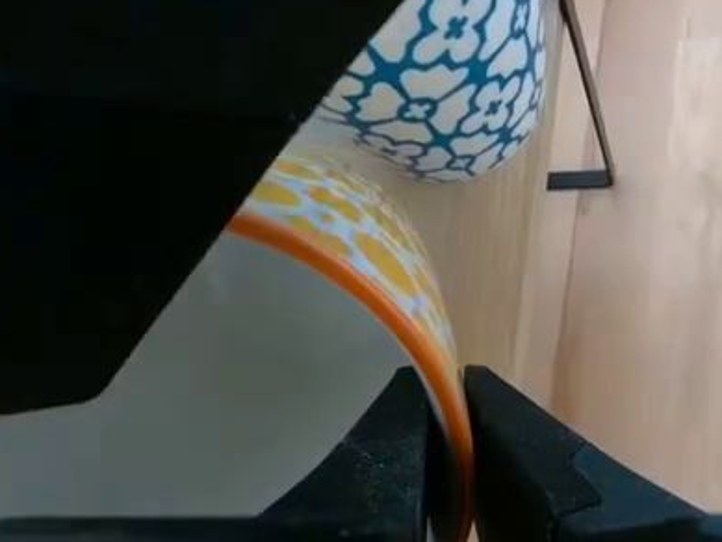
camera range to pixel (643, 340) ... 0.299 metres.
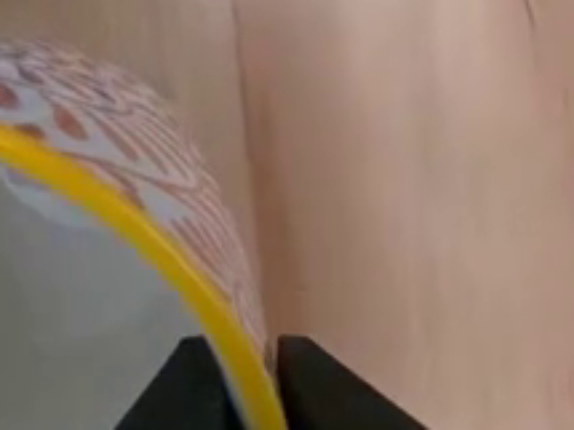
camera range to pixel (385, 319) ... 0.324 metres.
